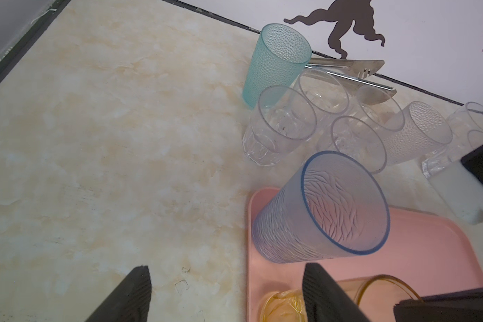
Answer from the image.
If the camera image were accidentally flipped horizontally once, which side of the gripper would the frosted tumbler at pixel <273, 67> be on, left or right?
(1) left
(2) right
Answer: 1
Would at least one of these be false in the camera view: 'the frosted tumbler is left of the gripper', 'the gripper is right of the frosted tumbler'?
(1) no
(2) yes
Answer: 2
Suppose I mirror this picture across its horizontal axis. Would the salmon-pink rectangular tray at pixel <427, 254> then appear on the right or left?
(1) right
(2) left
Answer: 1
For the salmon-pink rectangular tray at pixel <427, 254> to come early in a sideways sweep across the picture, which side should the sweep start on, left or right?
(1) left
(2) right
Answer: 2
